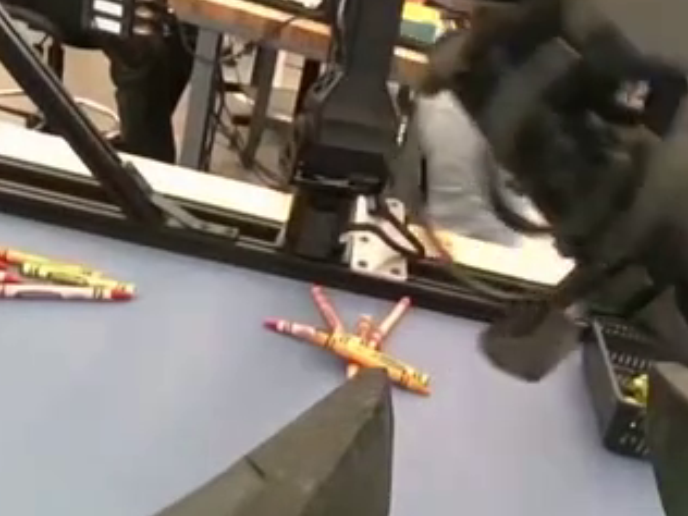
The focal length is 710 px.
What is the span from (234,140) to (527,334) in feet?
8.213

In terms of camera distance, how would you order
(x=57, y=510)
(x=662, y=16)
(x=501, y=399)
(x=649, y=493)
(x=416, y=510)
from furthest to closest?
(x=501, y=399) → (x=649, y=493) → (x=416, y=510) → (x=57, y=510) → (x=662, y=16)

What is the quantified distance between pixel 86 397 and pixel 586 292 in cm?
30.2

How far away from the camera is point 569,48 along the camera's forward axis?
0.254 metres

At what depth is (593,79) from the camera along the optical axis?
0.850ft

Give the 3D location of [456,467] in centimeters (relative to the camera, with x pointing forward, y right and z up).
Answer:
(45.0, 7.4, -13.6)

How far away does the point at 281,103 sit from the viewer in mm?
2718

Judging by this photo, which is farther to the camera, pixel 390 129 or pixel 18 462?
pixel 390 129

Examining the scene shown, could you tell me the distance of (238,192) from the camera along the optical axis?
73.5 cm

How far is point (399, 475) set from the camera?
17.06 inches

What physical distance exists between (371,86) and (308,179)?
9.4 centimetres

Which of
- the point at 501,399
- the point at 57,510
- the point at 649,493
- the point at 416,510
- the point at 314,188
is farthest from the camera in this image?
the point at 314,188

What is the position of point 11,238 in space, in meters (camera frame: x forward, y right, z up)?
(0.589, -0.252, 0.014)

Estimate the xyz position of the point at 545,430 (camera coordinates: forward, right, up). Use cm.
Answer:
(50.5, 15.0, -12.8)

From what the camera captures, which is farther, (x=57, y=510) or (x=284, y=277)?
(x=284, y=277)

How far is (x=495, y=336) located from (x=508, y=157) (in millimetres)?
82

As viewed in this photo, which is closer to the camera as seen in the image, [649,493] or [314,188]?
[649,493]

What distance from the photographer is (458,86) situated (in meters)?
0.318

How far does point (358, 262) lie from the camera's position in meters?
0.646

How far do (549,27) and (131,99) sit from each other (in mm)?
1967

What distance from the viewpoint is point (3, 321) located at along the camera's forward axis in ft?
1.624

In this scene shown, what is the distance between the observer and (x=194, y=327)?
0.536 metres

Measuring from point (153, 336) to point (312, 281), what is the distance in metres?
0.161
